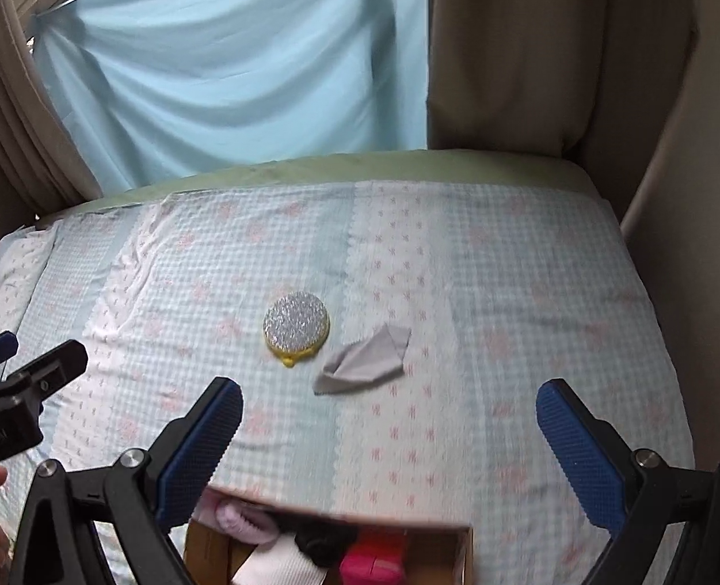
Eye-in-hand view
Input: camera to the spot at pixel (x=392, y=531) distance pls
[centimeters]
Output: 32.3 cm
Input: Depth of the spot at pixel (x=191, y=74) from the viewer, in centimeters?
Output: 77.2 cm
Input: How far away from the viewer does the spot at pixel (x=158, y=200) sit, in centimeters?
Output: 78.1 cm
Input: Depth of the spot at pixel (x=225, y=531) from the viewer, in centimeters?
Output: 34.6 cm
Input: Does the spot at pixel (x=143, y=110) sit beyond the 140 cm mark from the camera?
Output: no
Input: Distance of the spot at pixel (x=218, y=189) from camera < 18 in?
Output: no
